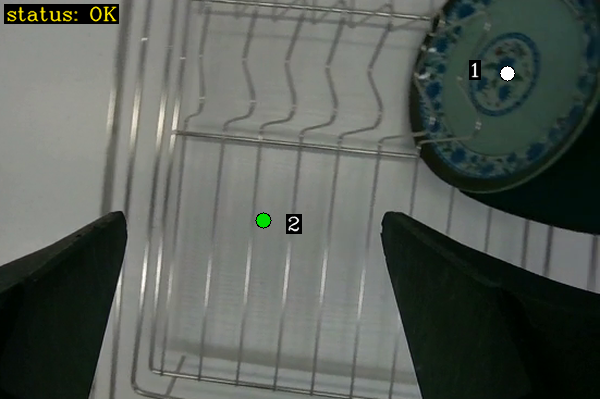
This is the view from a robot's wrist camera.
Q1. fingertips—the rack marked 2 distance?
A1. 20.8 cm

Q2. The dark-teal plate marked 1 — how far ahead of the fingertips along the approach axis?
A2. 13.5 cm

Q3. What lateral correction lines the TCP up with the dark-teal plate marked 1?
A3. right 16.2 cm

